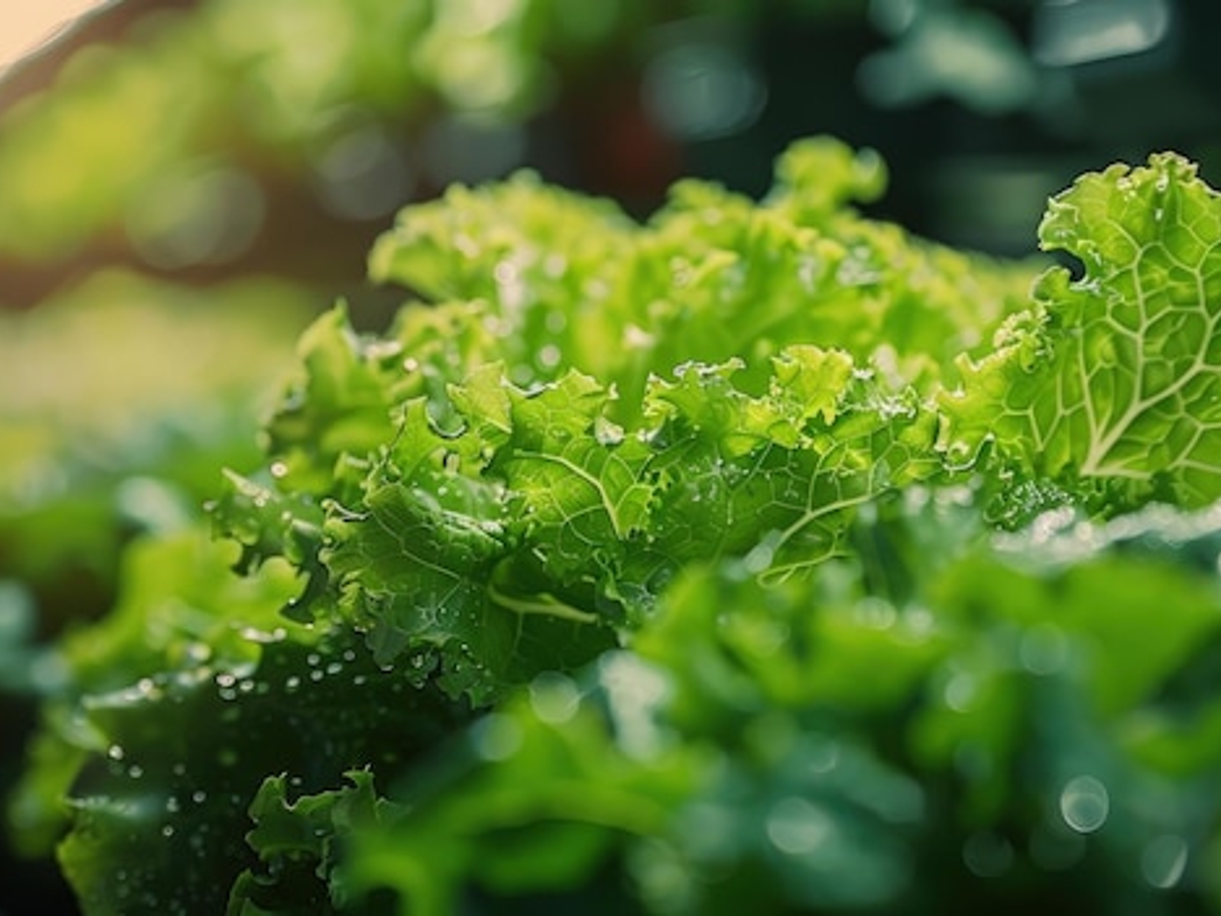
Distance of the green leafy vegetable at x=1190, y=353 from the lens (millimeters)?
635mm or so.
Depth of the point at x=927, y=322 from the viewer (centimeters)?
It's 72cm away.
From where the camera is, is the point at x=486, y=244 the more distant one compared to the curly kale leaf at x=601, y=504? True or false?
True
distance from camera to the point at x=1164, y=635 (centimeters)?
Roughly 48cm from the viewpoint.
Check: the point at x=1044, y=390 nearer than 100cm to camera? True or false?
True
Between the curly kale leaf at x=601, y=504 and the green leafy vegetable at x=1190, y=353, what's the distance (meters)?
Roughly 0.13m in a straight line.
